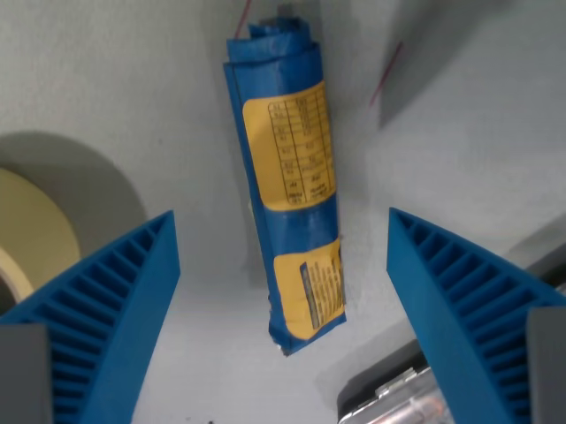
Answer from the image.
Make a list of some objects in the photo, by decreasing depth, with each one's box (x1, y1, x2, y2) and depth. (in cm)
1. clear plastic case: [339, 367, 455, 424]; 29.2 cm
2. beige tape roll: [0, 169, 80, 302]; 23.4 cm
3. blue rolled package: [224, 19, 346, 354]; 20.4 cm

